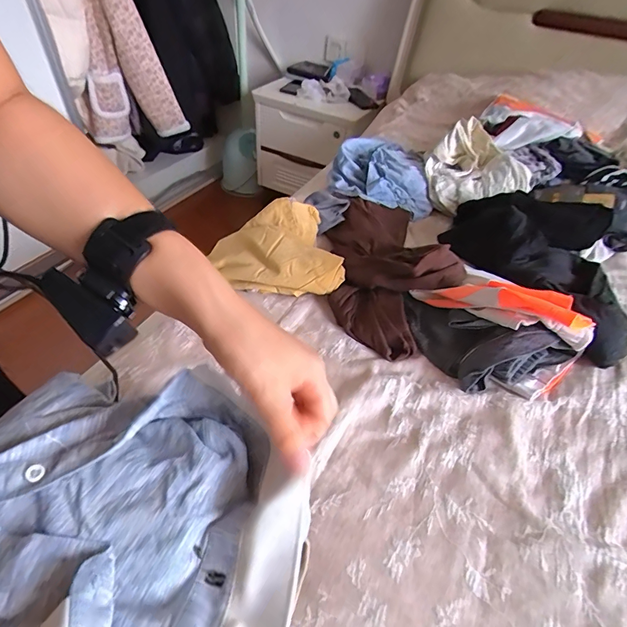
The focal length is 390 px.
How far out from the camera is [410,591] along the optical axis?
0.335 m

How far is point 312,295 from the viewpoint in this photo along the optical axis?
22.63 inches

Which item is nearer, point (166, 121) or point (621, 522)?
point (621, 522)

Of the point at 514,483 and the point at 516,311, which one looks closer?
the point at 514,483

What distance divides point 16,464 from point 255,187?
5.251 feet

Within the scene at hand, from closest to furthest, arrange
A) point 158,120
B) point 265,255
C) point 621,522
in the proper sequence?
point 621,522, point 265,255, point 158,120

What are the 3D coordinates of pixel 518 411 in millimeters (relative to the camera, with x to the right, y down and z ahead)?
(238, 114, 452)

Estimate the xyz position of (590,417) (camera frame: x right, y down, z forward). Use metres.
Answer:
(0.327, 0.123, 0.460)

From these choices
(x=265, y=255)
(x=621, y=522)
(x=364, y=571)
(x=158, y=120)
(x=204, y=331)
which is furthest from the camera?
(x=158, y=120)

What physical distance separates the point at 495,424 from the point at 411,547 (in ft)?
0.556

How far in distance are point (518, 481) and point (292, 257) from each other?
0.394m

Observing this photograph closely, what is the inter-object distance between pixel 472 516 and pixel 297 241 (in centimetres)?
42.2

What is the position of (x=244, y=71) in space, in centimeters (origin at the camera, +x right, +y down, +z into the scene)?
(-28.9, -102.1, 163.8)

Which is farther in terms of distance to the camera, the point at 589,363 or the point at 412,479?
the point at 589,363

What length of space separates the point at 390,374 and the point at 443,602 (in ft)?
0.745

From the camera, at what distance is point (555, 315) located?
1.388ft

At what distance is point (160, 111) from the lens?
57.12 inches

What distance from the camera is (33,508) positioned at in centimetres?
25.2

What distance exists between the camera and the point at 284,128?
5.001ft

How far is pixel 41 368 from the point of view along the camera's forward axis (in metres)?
0.851

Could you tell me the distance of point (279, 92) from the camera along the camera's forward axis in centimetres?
151.0

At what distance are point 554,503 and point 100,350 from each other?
1.442 ft

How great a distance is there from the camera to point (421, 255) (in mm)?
524
